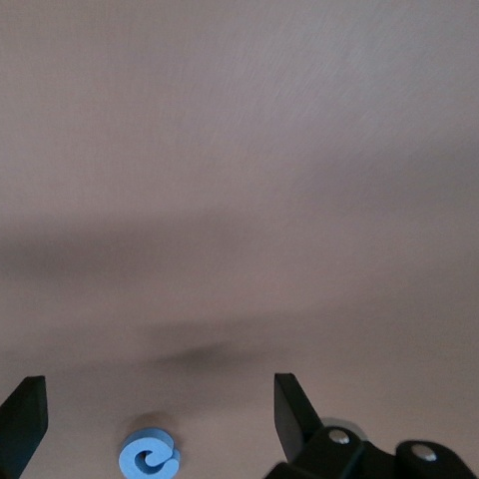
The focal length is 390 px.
left/right distance from the fingertips to the lone blue letter
A rough figure will do. Left by 8 mm.
Robot, how far forward along the gripper's axis is the lone blue letter from your fingertips? A rough figure will do. About 35 mm.
